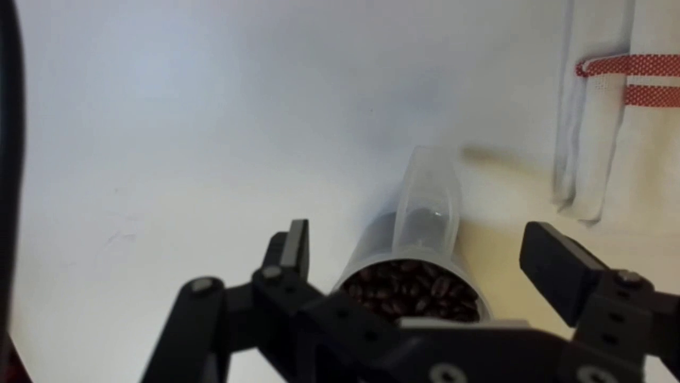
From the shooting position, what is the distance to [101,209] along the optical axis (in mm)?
310

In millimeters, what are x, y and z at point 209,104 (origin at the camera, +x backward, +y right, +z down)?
(-268, -90, -60)

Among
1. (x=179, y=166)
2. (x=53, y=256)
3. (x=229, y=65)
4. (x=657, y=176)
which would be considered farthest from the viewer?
(x=53, y=256)

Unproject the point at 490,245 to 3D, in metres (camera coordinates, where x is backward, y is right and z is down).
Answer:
(-0.268, 0.103, 0.036)

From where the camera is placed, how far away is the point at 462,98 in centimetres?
24.1

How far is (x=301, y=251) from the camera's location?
0.439 feet

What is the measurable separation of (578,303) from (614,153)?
12.8cm

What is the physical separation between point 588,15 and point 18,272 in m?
0.472

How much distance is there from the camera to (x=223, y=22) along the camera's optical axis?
0.819 feet

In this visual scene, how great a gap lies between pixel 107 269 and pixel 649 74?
39.8 cm

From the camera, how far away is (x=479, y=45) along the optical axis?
0.756ft

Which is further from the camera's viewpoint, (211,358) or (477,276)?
(477,276)

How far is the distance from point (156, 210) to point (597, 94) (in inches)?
11.91

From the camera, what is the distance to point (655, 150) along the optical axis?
0.692ft

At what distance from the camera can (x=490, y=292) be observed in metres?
0.278

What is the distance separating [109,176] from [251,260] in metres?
0.127

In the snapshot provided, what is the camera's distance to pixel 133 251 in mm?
318

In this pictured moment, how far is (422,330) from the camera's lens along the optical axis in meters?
0.095

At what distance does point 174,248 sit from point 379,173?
175mm

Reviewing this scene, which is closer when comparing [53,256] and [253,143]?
[253,143]

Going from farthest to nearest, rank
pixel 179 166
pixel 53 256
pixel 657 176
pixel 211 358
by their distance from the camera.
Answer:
pixel 53 256
pixel 179 166
pixel 657 176
pixel 211 358

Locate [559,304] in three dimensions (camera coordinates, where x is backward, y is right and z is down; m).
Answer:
(-0.134, 0.075, 0.038)
